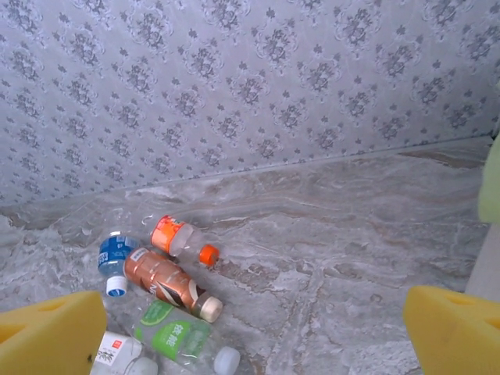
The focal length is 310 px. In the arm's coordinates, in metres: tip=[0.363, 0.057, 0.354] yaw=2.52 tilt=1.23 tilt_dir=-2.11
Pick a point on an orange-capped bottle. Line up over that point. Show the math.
Orange-capped bottle: at (176, 238)
Going straight down, the gripper lands: below the image
Error right in the image ≈ -0.199 m
Error up in the image ≈ 0.251 m
Image right, in the arm's axes = (cos(yaw), sin(yaw)) = (cos(2.52), sin(2.52)) = (-0.813, 0.582)
Image up, in the arm's axes = (-sin(yaw), cos(yaw)) = (-0.582, -0.813)
Move = error right × image right + error up × image up = -0.199 × (-0.813, 0.582) + 0.251 × (-0.582, -0.813) = (0.016, -0.320) m
Goal = tip + move = (0.363, 0.057) + (0.016, -0.320) = (0.379, -0.263) m
Distance to move = √(0.016² + (-0.320)²) = 0.320 m
Lined up before the move (within 0.02 m)? 0.320 ≥ 0.02, so no
